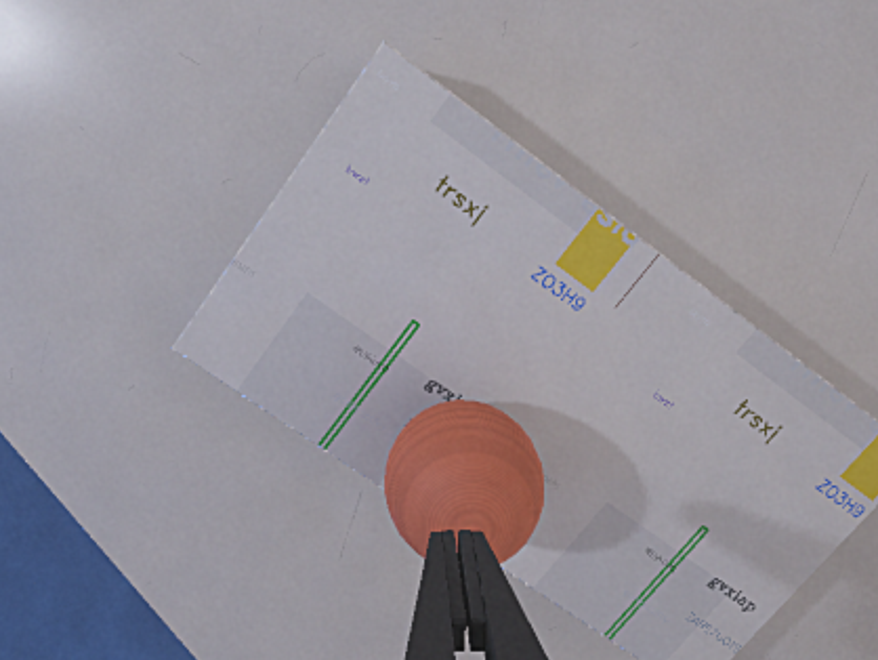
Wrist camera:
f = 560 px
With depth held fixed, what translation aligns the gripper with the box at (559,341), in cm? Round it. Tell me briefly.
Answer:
4 centimeters to the right and 2 centimeters up.
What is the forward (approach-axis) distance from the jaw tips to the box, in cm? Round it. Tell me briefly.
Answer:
6 centimeters from the fingertips.
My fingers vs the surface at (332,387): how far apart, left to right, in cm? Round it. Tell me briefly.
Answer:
Estimate: 3 centimeters to the left.
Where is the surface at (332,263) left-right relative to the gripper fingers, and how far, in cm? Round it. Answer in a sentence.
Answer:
It comes to 3 centimeters to the left.
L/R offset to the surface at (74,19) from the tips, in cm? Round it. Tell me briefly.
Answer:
Estimate: 12 centimeters to the left.
